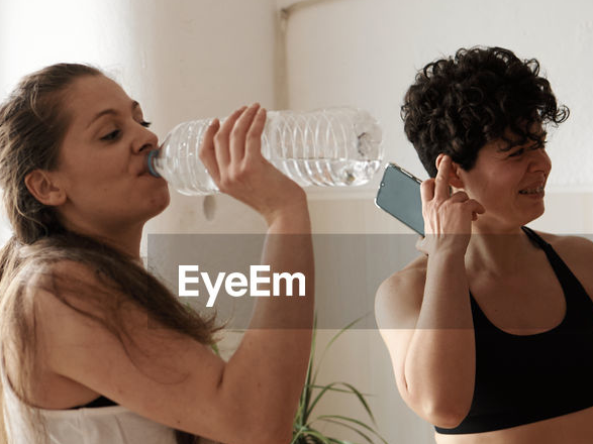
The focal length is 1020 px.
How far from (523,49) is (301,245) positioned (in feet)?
5.32

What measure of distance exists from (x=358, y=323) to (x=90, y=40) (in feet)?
3.29

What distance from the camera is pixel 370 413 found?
2.48 meters

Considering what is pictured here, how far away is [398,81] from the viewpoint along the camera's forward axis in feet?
8.89

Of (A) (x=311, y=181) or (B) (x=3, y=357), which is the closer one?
(B) (x=3, y=357)

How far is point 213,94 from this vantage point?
262 cm

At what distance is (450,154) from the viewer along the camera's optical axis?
62.7 inches

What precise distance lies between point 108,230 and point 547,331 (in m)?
0.70

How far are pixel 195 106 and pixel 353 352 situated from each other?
2.58 ft

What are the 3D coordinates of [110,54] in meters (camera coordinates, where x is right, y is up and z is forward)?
(-0.43, 0.39, 2.42)

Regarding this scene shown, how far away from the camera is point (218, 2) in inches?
105

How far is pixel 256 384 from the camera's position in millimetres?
1034

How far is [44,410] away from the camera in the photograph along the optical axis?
1.09 metres

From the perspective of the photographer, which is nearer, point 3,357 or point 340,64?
point 3,357

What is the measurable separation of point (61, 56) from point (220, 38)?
43 cm

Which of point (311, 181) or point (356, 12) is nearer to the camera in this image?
point (311, 181)

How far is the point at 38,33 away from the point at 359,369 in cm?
118

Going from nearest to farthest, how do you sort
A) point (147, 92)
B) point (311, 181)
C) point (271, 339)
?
point (271, 339), point (311, 181), point (147, 92)

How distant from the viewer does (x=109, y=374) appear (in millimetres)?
1043

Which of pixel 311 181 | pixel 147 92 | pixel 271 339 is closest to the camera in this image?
pixel 271 339

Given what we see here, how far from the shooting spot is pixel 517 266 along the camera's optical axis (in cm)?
163

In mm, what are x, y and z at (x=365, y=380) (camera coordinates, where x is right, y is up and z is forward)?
(187, -432, 2738)

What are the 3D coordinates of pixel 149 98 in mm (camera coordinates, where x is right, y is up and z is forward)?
(-346, 290, 2437)
